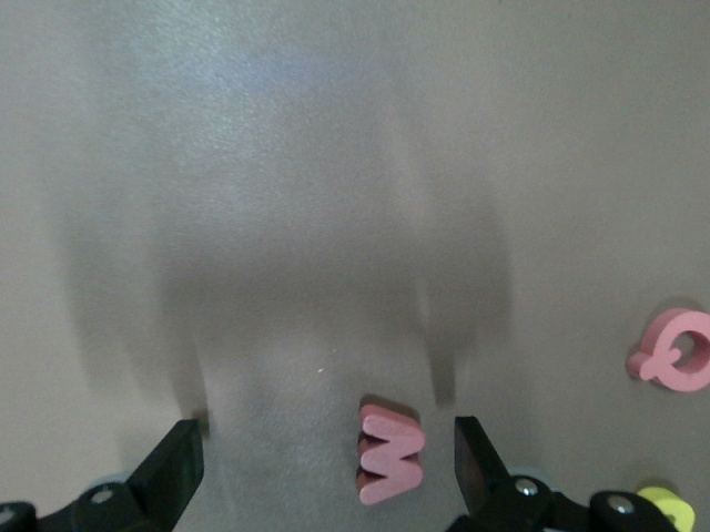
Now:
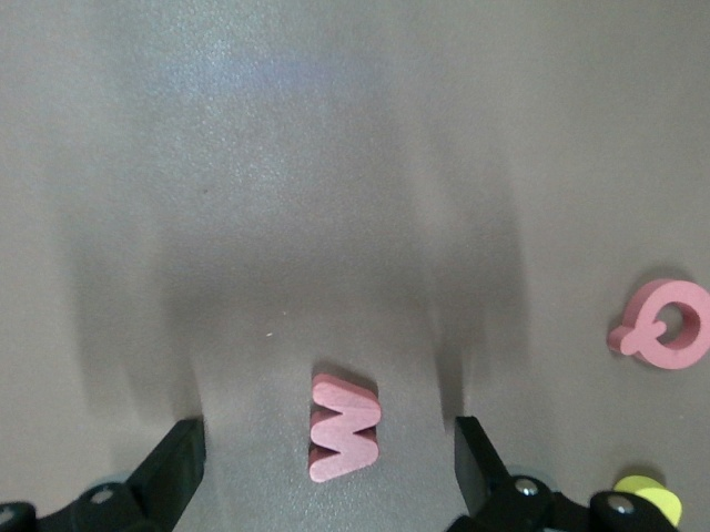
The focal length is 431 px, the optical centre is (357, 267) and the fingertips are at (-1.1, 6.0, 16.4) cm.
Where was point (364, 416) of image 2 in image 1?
[409, 443]
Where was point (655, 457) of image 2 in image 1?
[669, 470]
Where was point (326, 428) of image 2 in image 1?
[374, 455]
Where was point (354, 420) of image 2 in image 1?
[400, 447]
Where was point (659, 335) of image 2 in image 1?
[675, 361]
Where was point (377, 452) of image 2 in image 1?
[421, 476]
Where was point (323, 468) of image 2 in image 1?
[372, 491]
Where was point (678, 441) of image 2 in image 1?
[690, 455]
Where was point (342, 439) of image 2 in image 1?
[389, 465]
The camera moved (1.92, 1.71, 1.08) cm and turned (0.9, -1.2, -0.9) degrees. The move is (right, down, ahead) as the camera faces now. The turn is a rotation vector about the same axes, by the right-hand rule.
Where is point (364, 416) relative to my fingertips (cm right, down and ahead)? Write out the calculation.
Match in image 1: (409, 443)
Lens distortion: small
With the camera's turn undone = (409, 443) rotated by (-0.9, 1.2, 0.9) degrees = (416, 452)
Disparity in x = 416 - 364 = 52 px
Pixels from centre = 416 - 357 = 59 px
Depth = (focal length * move right - pixels from centre * move ahead) / disparity = (431 * 1.92 - 59 * 1.08) / 52 = (827.52 - 63.72) / 52 = 763.8 / 52 = 14.7 cm
Right of the camera = (x - centre x) * depth / focal length = (364 - 357) * 14.7 / 431 = 0.2 cm
Down from the camera = (y - centre y) * depth / focal length = (416 - 267) * 14.7 / 431 = 5.1 cm
From the fingertips = (right, down, depth) - fingertips = (0.2, 5.1, 14.7) - (-1.1, 6.0, 16.4) = (1.3, -0.9, -1.7) cm
Between the fingers? maybe
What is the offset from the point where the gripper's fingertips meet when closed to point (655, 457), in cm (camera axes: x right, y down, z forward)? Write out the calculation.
Match in image 1: (669, 470)
Lens distortion: small
With the camera's turn undone = (669, 470) rotated by (-0.9, 1.2, 0.9) degrees = (682, 487)
Disparity in y = 487 - 457 = 30 px
Pixels from centre = 487 - 267 = 220 px
Depth = (focal length * move down - pixels from centre * move ahead) / disparity = (431 * 1.71 - 220 * 1.08) / 30 = (737.01 - 237.6) / 30 = 499.41 / 30 = 16.6 cm
Right of the camera = (x - centre x) * depth / focal length = (655 - 357) * 16.6 / 431 = 11.5 cm
Down from the camera = (y - centre y) * depth / focal length = (457 - 267) * 16.6 / 431 = 7.3 cm
From the fingertips = (right, down, depth) - fingertips = (11.5, 7.3, 16.6) - (-1.1, 6.0, 16.4) = (12.6, 1.3, 0.2) cm
Between the fingers? no
